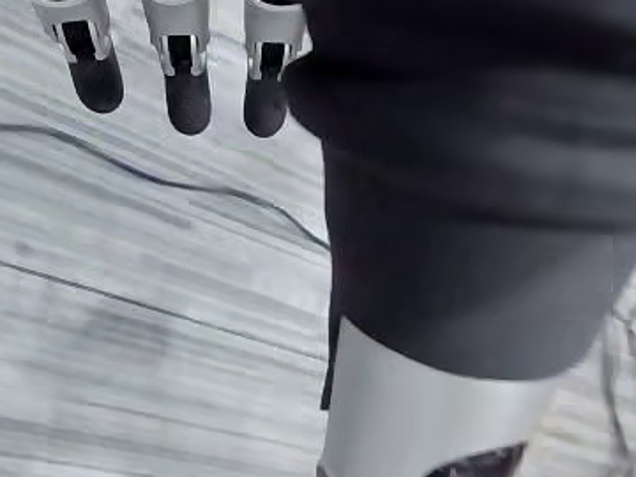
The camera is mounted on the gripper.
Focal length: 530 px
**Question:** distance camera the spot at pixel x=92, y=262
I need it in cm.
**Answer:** approx. 60.0 cm

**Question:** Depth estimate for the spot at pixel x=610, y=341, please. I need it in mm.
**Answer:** approx. 1129 mm

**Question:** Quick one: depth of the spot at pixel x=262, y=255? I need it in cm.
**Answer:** approx. 72.3 cm

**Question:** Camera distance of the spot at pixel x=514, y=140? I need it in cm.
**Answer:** approx. 6.2 cm

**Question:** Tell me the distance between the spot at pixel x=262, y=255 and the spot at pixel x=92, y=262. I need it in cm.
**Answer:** approx. 21.9 cm

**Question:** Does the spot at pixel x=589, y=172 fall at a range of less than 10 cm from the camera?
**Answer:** yes

